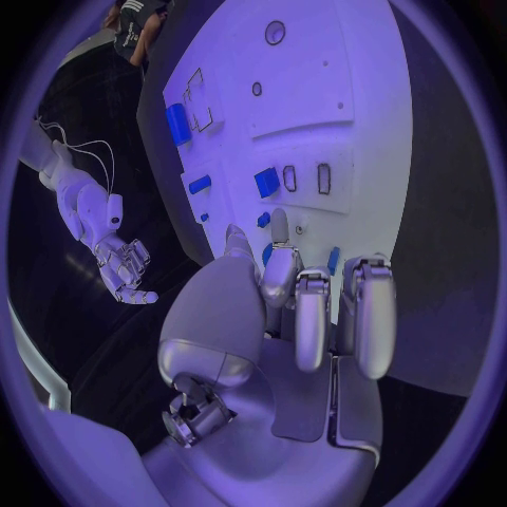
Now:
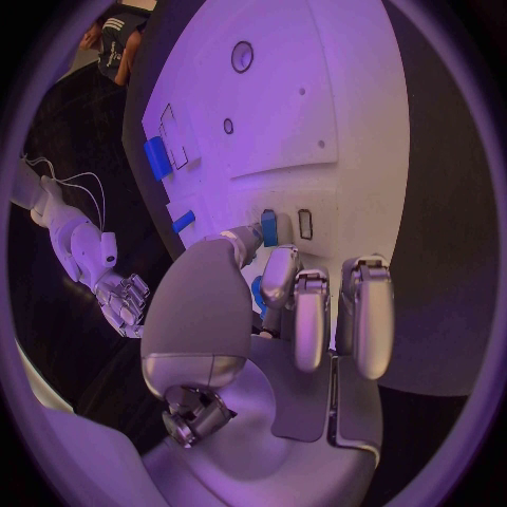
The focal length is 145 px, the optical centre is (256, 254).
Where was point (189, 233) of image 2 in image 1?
[202, 200]
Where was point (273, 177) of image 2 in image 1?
[295, 136]
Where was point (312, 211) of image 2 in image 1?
[330, 165]
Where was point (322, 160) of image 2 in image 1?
[341, 119]
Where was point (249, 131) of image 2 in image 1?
[276, 94]
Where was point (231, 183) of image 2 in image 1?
[254, 143]
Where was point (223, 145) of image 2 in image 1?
[249, 107]
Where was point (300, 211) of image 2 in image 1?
[319, 166]
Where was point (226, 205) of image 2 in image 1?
[246, 166]
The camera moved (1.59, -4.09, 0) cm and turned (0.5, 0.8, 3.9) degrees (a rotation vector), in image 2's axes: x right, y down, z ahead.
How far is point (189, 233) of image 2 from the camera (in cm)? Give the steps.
Same point in image 1: (202, 200)
Lens distortion: too large to triangulate
Depth ≈ 26.7 cm
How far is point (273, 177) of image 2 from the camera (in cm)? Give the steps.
Same point in image 1: (295, 136)
Lens distortion: too large to triangulate
Depth ≈ 12.7 cm
